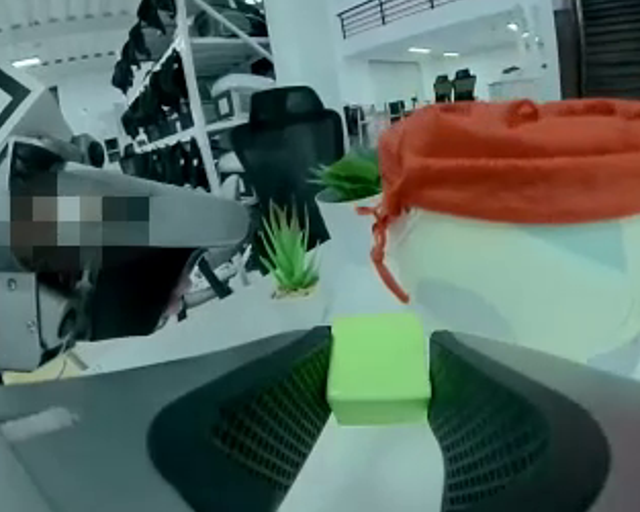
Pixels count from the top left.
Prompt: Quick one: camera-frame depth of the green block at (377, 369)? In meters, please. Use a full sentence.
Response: From where the picture was taken, the green block at (377, 369) is about 0.109 meters away.

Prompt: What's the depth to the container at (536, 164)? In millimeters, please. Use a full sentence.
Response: From where the picture was taken, the container at (536, 164) is about 83 millimeters away.

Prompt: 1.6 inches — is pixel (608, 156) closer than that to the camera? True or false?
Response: false

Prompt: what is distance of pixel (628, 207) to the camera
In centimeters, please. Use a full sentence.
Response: Pixel (628, 207) lies at roughly 7.6 centimeters from the camera.

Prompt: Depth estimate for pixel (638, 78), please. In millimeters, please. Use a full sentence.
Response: The z-distance from the camera to pixel (638, 78) is 1600 millimeters.

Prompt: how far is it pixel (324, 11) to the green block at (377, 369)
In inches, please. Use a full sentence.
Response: A string stretched from pixel (324, 11) to the green block at (377, 369) would measure 68.7 inches.

